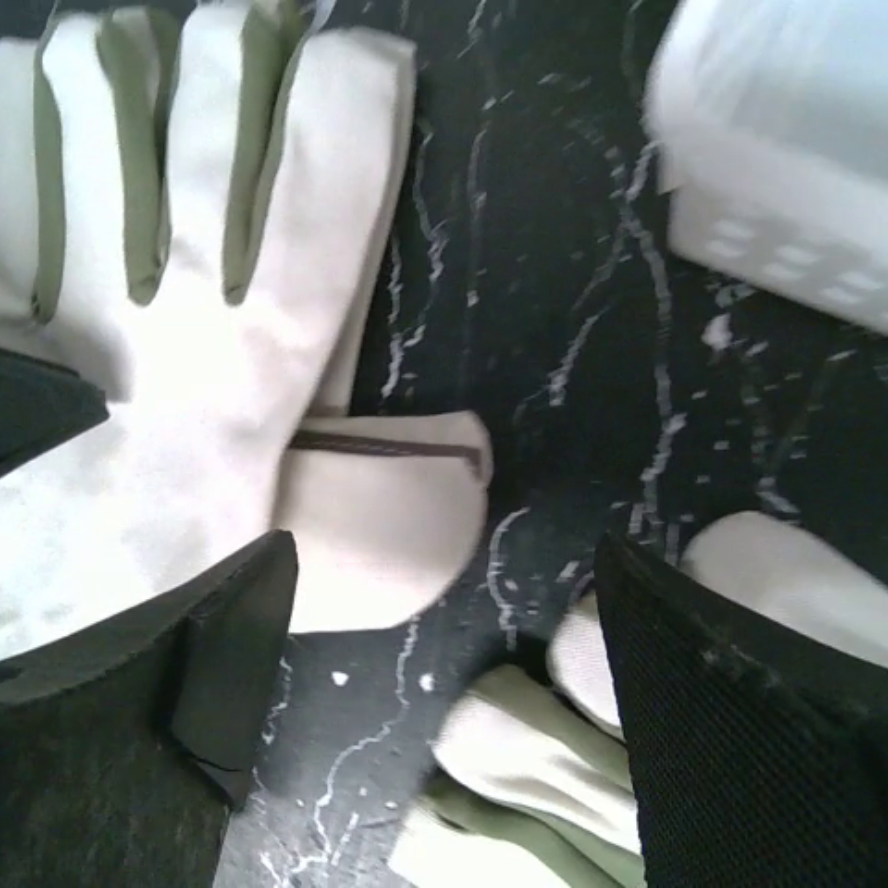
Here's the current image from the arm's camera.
**Is the gripper currently to the right of the white perforated plastic basket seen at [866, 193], so that it must move left? Format: JSON**
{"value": false}

**How far forward until the jaws are level with the glove seen at [208, 346]? (in centimeters) Format: JSON**
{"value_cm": 7.5}

**How far ahead of the fingertips, in the direction they point, is the white perforated plastic basket? (in centimeters) Format: JSON**
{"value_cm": 2.3}

**Horizontal alignment with the glove seen at [208, 346] requires moving which way, left or right? Format: JSON**
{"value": "left"}

